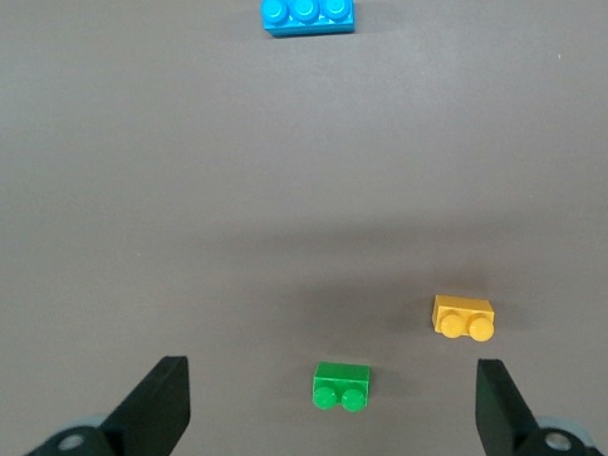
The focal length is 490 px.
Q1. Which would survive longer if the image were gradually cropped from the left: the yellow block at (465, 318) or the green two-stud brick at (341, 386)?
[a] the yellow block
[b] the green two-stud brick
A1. a

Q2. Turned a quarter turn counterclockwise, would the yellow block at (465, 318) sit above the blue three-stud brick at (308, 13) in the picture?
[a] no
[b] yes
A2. b

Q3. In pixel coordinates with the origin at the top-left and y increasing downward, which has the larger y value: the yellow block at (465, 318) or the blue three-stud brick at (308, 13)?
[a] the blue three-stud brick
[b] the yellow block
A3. b

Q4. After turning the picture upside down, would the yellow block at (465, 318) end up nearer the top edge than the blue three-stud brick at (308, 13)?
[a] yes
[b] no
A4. a

